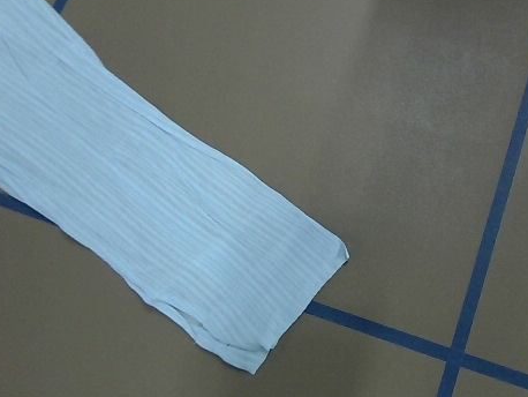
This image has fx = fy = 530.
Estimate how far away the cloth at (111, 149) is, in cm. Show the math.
Actual size ≈ 11.8 cm
Edge pixels: (51, 221), (150, 105)
Size in pixels = sqrt((150 - 51)^2 + (221 - 105)^2) = 153 px
Depth = focal length * actual size / size in pixels = 530 * 11.8 / 153 = 40.9 cm
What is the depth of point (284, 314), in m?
0.386
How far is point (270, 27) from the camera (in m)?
0.442
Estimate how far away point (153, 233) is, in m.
0.405
